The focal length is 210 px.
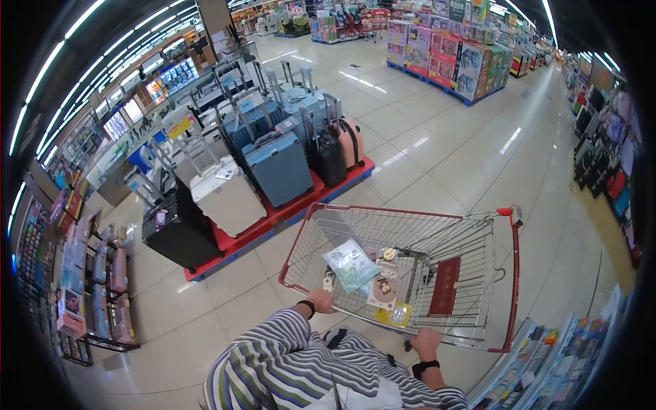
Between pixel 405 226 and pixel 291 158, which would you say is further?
pixel 291 158

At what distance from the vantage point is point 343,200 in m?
1.83

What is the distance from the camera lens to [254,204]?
4.379ft

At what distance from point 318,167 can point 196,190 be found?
93.2 cm

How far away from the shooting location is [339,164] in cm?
170.1

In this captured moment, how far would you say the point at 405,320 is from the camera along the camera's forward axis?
89.7 cm

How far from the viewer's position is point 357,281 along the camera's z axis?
3.095ft

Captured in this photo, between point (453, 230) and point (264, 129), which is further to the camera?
point (264, 129)

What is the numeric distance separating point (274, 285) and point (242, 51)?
528.6 centimetres

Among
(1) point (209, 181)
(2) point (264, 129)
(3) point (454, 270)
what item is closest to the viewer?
(3) point (454, 270)

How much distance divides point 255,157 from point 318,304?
0.89 meters

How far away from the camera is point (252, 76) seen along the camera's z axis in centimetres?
277.2

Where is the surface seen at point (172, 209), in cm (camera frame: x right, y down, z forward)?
(-101.7, 7.5, 109.8)

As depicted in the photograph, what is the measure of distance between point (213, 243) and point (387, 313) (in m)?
1.32

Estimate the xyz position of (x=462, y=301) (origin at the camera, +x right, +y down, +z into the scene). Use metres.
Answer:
(0.524, 0.403, 0.622)

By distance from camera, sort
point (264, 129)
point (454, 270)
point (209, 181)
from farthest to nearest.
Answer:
point (264, 129) > point (209, 181) > point (454, 270)

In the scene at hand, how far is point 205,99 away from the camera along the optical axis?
2540 millimetres

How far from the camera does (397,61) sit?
3.40 m

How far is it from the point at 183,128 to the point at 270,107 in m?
0.62

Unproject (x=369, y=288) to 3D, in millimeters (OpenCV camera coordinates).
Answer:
(202, 434, 933)

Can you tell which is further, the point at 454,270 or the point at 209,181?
the point at 209,181

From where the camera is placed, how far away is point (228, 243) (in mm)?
1500

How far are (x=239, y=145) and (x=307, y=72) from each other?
0.79m
